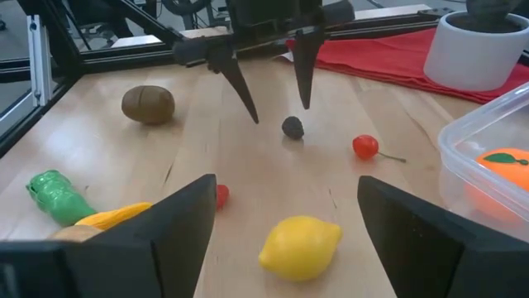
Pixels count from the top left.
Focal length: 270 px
Vertically in the frame, which direction is the brown kiwi-like fruit near (148, 104) from the yellow toy lemon: down or up?
(1) down
(2) up
2
Suppose the fingers open to 30 millimetres. Is the yellow toy lemon too wide to slip between them?
(1) No
(2) Yes
2
Horizontal position check: is the green vegetable right or left of the yellow toy lemon in the image?
(1) left
(2) right
1
Is the yellow toy lemon to the right of the brown kiwi-like fruit near (148, 104) or to the left of it, in the image?
(1) left
(2) right
2
With respect to the camera, is the brown kiwi-like fruit near (148, 104) moved farther or closer when it's brought to the yellow toy lemon?
(1) closer
(2) farther
1
